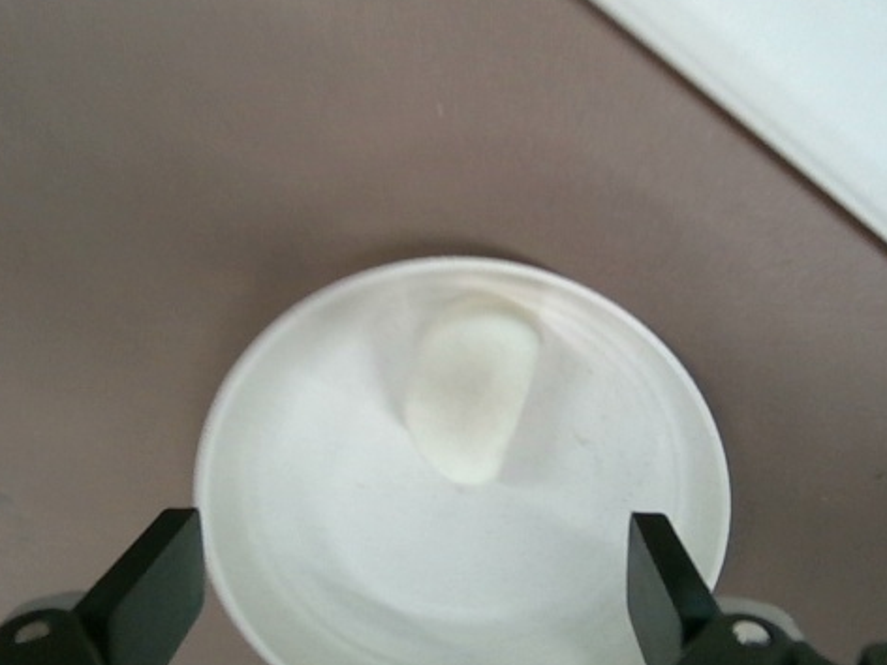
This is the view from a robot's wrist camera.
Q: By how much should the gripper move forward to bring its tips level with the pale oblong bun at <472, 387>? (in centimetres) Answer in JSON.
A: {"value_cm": 7.4}
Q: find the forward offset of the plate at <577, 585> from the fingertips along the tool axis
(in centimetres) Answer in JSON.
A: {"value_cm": 12.0}
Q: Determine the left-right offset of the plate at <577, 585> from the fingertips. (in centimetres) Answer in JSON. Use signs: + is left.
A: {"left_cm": -5.7}
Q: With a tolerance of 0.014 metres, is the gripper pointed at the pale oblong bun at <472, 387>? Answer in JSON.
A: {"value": false}
